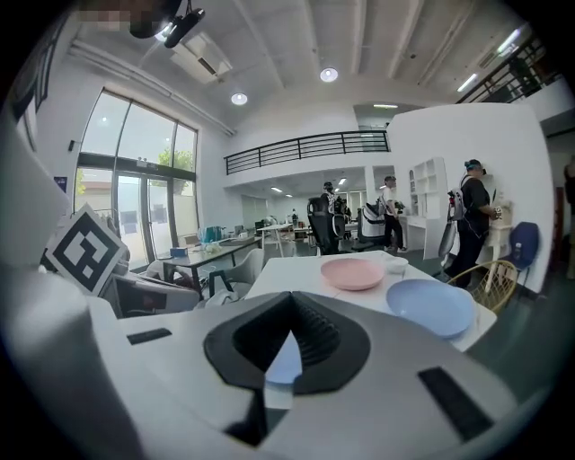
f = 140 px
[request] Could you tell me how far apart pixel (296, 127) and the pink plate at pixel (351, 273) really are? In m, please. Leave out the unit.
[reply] 5.20
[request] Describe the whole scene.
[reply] A wide fisheye view shows a bright, high-ceilinged room with large windows on the left and a railed upper level. In front of the gripper is a white table holding a pink plate, a blue plate and a small white item. Several people stand further back among desks, chairs and shelves.
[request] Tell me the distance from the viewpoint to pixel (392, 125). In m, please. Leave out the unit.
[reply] 2.84
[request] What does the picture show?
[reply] A gripper's fisheye view of a white table with plates on it, in a large, bright workspace with people in the background.
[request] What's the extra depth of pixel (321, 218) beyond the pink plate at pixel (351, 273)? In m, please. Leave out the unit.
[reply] 0.70
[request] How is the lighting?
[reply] Bright, with daylight and ceiling lights
